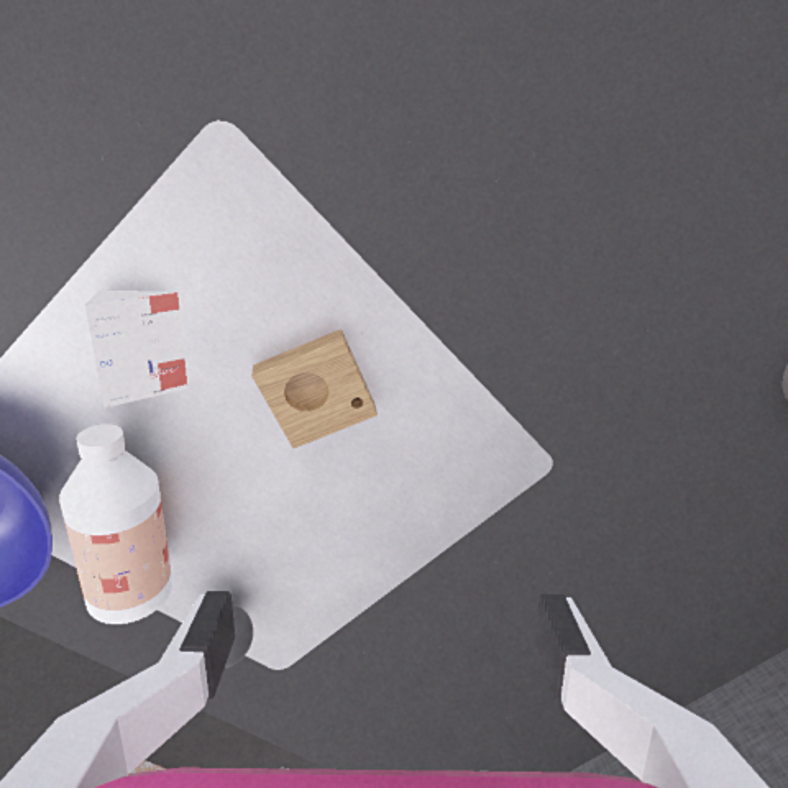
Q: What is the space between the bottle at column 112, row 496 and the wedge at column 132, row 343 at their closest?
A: 2.0 centimetres.
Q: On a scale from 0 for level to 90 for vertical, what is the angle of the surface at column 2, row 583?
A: 61°.
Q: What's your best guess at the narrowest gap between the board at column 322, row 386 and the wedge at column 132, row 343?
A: 5.0 centimetres.
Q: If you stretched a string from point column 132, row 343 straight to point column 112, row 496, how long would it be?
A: 11.1 centimetres.
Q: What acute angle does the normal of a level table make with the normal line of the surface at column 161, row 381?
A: 30°.
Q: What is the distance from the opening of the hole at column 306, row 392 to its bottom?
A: 1.1 centimetres.
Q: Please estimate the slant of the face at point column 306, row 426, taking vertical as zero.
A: 90°.
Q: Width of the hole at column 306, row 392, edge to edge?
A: 3.4 centimetres.
